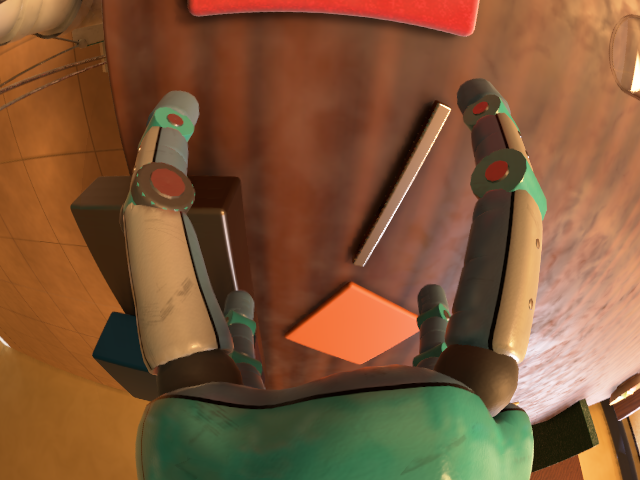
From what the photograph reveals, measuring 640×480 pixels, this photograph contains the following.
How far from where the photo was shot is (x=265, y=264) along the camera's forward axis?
0.962 ft

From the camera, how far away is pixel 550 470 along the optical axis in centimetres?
169.2

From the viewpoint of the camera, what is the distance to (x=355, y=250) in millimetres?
279

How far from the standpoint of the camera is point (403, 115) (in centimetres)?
19.6

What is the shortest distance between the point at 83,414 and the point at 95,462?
0.657 m

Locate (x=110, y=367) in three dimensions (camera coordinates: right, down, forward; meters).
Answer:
(-0.189, 0.115, 0.214)

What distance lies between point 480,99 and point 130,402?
13.507ft

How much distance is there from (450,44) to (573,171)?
17.2 centimetres

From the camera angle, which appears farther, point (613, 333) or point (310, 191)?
point (613, 333)

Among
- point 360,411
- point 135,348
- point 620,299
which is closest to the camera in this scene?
point 360,411

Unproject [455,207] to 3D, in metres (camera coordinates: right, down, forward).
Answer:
(0.117, -0.028, 0.245)

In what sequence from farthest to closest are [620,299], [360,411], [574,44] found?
[620,299] → [574,44] → [360,411]

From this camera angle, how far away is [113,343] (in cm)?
21.8

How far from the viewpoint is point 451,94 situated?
0.183 m

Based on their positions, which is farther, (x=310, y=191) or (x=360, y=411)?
(x=310, y=191)

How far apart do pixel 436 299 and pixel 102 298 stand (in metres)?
2.136

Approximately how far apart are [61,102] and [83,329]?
1978 mm

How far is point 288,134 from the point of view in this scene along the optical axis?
0.683 feet

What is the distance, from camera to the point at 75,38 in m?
0.508

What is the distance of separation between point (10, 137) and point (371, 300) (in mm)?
1757

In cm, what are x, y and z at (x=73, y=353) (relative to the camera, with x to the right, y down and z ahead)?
(-264.7, 121.9, 237.7)

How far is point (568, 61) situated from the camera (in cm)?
15.0

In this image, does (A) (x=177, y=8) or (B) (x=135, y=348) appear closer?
(A) (x=177, y=8)
